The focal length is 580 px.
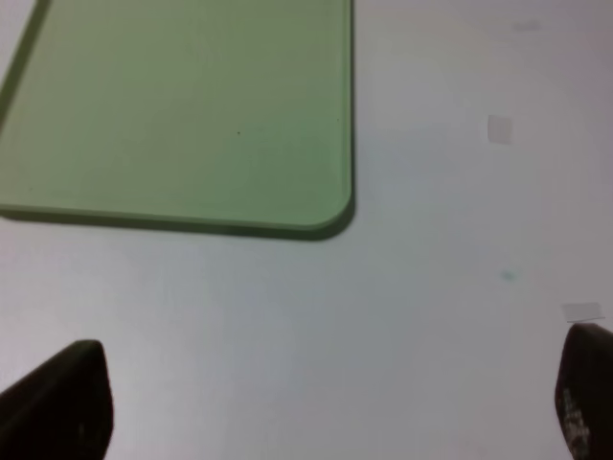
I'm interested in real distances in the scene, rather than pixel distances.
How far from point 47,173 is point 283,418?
0.781 ft

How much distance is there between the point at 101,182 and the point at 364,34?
0.27m

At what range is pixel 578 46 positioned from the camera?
0.54 meters

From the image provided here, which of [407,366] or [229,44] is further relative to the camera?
[229,44]

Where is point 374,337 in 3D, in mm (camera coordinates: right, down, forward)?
(44, 71, 373)

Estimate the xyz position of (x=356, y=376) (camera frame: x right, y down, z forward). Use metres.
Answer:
(0.032, 0.091, 0.359)

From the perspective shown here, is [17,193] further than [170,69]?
No

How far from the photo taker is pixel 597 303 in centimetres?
39.8

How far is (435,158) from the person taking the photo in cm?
45.5

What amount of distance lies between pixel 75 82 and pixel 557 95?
399 mm

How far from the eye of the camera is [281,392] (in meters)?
0.35

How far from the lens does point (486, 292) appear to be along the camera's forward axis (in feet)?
1.30

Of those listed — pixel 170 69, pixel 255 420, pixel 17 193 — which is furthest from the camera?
pixel 170 69

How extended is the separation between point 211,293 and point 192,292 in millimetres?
12

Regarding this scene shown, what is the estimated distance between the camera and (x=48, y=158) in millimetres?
423

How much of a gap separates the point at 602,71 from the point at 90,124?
438mm

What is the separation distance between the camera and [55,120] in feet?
1.45

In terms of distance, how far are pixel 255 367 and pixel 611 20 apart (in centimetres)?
47.8

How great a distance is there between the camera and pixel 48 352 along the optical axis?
0.35 m

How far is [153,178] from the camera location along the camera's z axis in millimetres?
422

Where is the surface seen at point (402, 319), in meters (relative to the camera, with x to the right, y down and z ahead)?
(0.064, 0.060, 0.381)

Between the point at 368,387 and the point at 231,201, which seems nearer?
the point at 368,387

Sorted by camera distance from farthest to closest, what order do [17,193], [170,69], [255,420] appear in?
[170,69] > [17,193] > [255,420]
